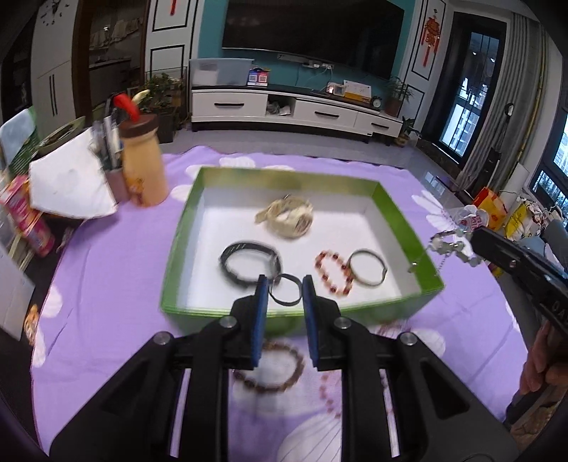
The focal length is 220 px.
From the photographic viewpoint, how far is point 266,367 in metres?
0.177

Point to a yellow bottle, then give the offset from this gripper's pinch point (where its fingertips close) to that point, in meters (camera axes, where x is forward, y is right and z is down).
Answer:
(144,167), offset (0.135, -0.206, -0.120)

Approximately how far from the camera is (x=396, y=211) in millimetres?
280

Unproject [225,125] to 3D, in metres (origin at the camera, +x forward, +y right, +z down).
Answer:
(1.648, -0.485, -0.830)

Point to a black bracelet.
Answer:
[249, 261]

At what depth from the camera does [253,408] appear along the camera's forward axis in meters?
0.145

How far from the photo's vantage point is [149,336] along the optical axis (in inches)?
6.80

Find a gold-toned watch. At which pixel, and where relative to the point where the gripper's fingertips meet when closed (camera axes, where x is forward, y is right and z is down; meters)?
[289,217], offset (0.154, 0.008, -0.045)

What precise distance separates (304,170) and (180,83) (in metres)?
1.639

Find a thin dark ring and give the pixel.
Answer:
(286, 290)

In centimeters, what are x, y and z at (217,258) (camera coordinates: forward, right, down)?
(26.1, -8.2, 4.1)

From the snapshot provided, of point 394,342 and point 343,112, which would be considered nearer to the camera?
point 394,342

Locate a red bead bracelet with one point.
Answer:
(334, 272)

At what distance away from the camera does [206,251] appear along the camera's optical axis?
0.869 feet

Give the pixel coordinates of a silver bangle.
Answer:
(367, 267)

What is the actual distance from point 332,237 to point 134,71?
3880 mm

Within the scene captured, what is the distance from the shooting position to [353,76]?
1.731 metres

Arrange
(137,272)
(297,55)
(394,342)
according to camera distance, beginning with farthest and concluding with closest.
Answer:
(297,55)
(137,272)
(394,342)

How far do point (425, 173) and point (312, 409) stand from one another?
2.316 metres

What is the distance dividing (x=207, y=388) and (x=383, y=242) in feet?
1.042

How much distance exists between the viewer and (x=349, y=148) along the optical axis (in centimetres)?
182.6

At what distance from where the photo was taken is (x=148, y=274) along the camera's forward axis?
0.733 feet

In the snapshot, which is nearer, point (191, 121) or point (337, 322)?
point (337, 322)
